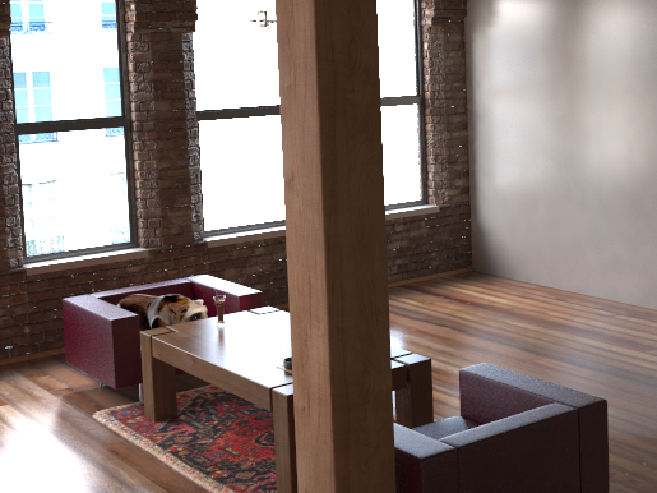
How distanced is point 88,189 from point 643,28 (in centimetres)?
457

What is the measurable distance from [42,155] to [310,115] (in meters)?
4.97

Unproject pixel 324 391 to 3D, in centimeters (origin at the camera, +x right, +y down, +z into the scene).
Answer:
(-1, 56, 449)

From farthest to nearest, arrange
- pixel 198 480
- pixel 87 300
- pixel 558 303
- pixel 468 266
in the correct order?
pixel 468 266 > pixel 558 303 > pixel 87 300 > pixel 198 480

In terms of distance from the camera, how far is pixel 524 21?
9919 mm

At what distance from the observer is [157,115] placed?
908 centimetres

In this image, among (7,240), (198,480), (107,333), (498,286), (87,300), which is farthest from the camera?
(498,286)

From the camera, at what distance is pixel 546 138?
990 cm

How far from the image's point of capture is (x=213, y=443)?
6659 mm

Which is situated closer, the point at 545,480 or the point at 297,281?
the point at 297,281

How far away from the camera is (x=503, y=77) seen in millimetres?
10275

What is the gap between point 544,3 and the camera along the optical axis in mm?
9676

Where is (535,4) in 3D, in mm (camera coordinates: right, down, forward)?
(1825, -2140, 9775)

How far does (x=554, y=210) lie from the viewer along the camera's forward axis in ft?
32.6

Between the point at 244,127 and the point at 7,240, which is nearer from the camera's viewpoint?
the point at 7,240

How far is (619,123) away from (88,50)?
4296mm

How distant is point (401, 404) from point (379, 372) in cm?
167

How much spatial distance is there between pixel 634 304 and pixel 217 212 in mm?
3579

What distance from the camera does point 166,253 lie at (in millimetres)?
9278

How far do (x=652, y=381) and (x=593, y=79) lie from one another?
3.05m

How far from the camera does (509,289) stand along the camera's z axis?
400 inches

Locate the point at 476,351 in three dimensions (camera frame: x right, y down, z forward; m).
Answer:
(1.07, 0.76, 8.23)

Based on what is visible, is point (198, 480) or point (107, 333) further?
point (107, 333)
